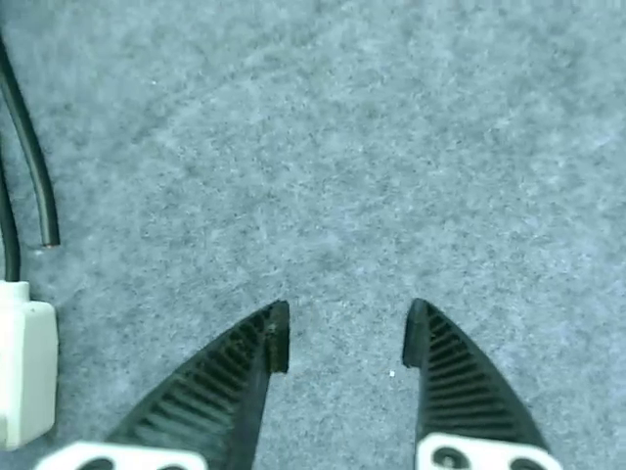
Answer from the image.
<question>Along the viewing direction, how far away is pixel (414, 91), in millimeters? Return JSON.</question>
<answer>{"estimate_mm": 167}</answer>
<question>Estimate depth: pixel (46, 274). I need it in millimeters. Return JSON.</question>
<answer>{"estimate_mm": 172}</answer>
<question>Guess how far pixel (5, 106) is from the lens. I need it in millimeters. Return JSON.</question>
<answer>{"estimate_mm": 171}</answer>
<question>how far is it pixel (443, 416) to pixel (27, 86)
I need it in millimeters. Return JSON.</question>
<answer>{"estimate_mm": 186}</answer>
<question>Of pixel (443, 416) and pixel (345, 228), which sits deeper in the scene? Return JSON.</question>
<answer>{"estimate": "pixel (345, 228)"}</answer>
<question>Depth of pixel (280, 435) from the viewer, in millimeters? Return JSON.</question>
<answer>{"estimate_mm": 172}</answer>
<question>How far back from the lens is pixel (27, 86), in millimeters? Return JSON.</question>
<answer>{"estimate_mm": 170}</answer>
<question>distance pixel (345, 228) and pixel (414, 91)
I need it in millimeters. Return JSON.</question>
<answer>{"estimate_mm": 58}</answer>
